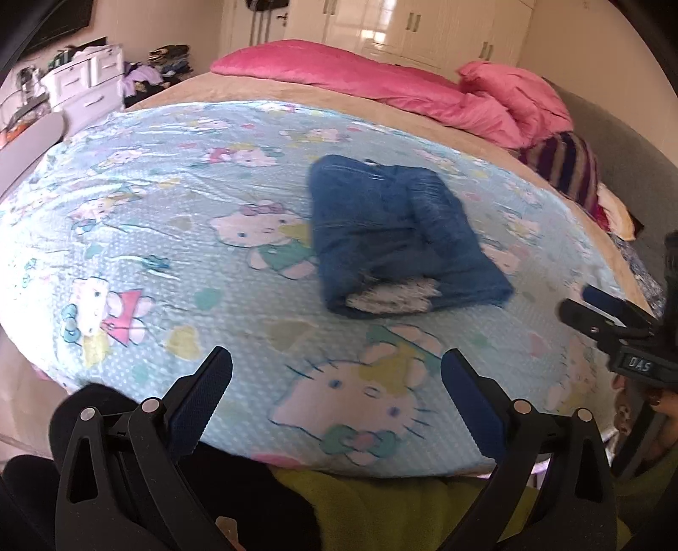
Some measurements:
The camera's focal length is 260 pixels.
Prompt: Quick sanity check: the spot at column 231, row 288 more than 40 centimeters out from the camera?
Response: no

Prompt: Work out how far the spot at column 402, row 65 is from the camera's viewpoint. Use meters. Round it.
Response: 1.85 meters, roughly.

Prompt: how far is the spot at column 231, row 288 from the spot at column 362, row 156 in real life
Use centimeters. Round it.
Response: Around 31 centimeters.

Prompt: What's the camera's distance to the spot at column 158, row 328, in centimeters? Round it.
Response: Roughly 16 centimeters from the viewpoint.

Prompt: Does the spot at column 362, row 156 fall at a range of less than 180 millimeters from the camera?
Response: no

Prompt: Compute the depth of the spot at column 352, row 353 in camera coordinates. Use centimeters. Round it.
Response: Looks like 18 centimeters.

